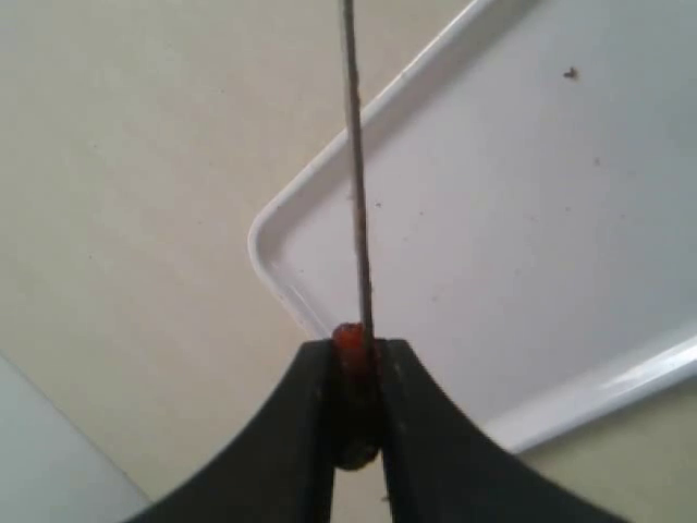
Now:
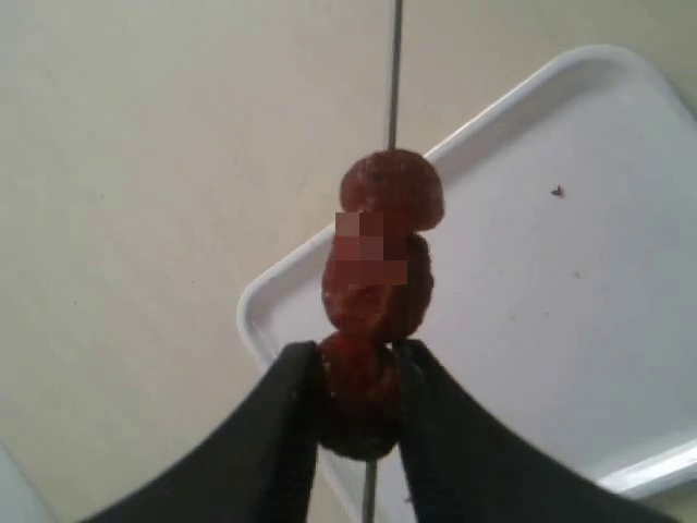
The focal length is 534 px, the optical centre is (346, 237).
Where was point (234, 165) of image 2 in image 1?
[222, 92]
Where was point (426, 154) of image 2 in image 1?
[421, 52]
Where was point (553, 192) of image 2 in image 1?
[566, 74]
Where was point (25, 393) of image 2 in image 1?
[60, 347]
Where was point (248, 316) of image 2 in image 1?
[260, 248]
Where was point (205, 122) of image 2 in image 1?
[185, 50]
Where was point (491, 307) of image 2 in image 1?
[507, 211]
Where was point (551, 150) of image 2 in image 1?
[560, 29]
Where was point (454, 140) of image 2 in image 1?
[451, 31]
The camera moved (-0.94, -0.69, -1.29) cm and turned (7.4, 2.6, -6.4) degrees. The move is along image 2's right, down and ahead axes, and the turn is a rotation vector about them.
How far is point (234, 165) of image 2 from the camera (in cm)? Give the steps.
Match in image 1: (222, 92)
Lens distortion: small
Without the rotation = (222, 92) rotated by (-7.4, -2.6, 6.4) degrees = (213, 149)
Shift in x = 213 - 234 = -21 px
Pixels from centre = 213 - 346 = -133 px
Depth = (focal length * move right - pixels from centre * move ahead) / shift = (534 * (-0.94) - (-133) * (-1.29)) / (-21) = (-501.96 - 171.57) / (-21) = -673.53 / (-21) = 32.1 cm
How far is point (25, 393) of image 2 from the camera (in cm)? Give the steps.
Match in image 1: (60, 347)
Lens distortion: small
Without the rotation = (60, 347) rotated by (-7.4, -2.6, 6.4) degrees = (3, 389)
Shift in x = 3 - 25 = -22 px
Pixels from centre = 3 - 346 = -343 px
Depth = (focal length * move right - pixels from centre * move ahead) / shift = (534 * (-0.94) - (-343) * (-1.29)) / (-22) = (-501.96 - 442.47) / (-22) = -944.43 / (-22) = 42.9 cm
